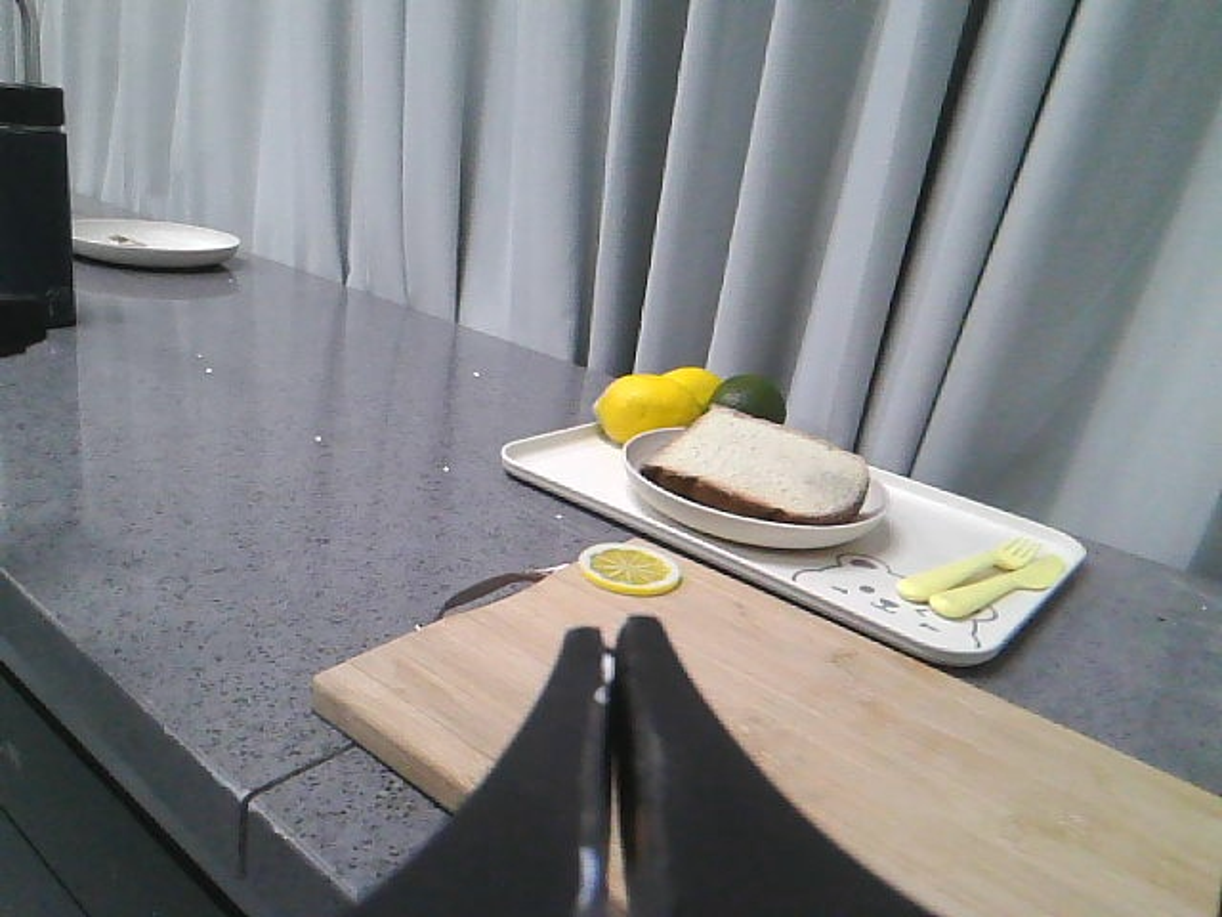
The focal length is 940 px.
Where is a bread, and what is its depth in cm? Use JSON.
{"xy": [736, 463], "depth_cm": 64.7}
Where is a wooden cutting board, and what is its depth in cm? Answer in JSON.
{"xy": [982, 807], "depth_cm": 37.8}
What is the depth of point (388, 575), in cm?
53.1
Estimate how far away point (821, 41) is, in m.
0.84
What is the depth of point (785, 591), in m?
0.56
